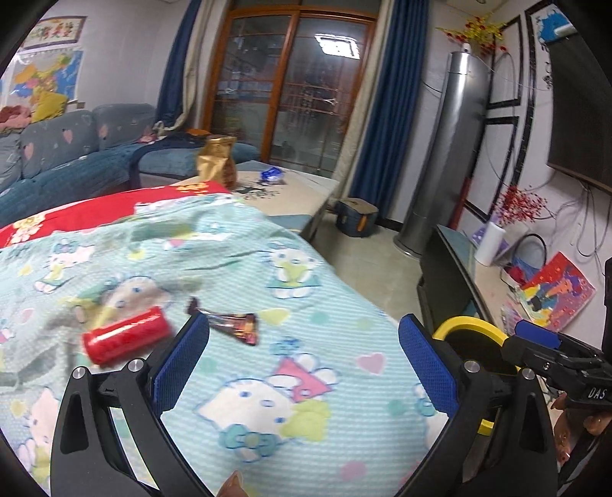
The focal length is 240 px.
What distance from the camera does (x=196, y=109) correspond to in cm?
211.1

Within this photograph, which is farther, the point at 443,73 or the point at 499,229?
the point at 443,73

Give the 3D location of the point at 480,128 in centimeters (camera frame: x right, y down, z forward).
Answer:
(141.5, -98.7, 129.5)

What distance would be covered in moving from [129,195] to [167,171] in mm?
1253

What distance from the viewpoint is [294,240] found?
0.402m

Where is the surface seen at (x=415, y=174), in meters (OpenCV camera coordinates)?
(1.025, -0.708, 1.903)

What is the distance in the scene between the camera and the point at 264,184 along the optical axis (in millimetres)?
1201

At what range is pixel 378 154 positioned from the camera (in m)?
1.788

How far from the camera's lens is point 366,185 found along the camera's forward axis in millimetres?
1965

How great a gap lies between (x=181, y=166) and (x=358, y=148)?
4.707 ft

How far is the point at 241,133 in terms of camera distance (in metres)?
2.376

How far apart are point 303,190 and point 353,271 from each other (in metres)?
0.588

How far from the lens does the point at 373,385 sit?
191mm

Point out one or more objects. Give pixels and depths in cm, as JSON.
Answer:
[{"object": "red can", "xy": [126, 335], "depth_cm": 15.7}, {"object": "dark wrapper", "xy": [233, 324], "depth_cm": 22.1}, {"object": "cartoon-cat blanket", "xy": [245, 267], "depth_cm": 30.3}]

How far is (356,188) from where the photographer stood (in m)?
2.017

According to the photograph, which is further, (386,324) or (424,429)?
(386,324)

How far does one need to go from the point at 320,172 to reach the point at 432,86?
4.826ft

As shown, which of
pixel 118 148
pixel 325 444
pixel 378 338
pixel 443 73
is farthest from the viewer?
pixel 118 148
